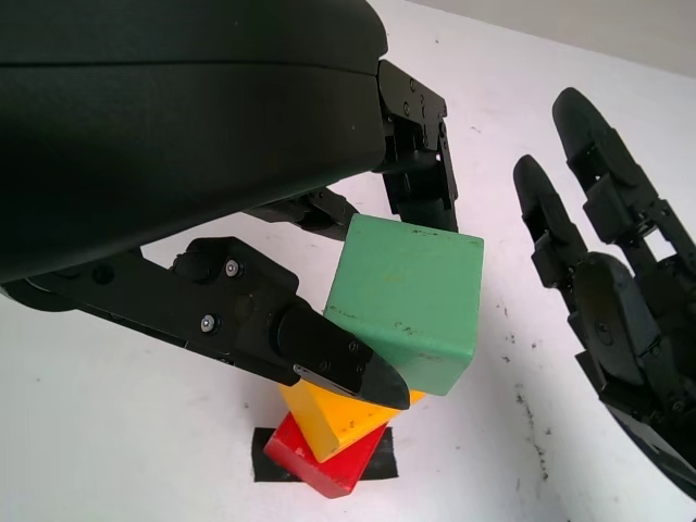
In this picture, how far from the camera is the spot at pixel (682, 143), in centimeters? 42.8
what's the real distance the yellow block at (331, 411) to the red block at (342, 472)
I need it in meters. 0.049
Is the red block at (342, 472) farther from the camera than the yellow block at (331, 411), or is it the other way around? red block
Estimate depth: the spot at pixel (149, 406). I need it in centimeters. 23.6
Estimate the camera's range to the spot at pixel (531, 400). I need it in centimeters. 28.5
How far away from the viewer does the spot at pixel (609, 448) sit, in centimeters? 28.6
